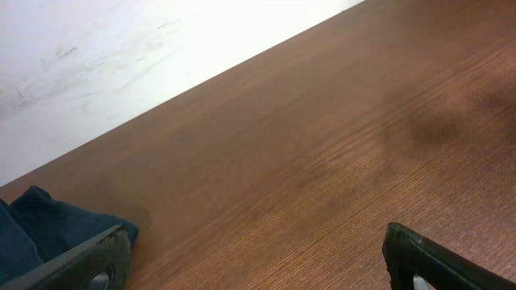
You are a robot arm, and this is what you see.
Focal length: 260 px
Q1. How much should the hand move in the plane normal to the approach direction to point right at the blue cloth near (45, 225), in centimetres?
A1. Left by 25.0 centimetres / down by 14.6 centimetres.

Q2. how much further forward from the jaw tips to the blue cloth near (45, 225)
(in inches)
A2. 6.3 inches.

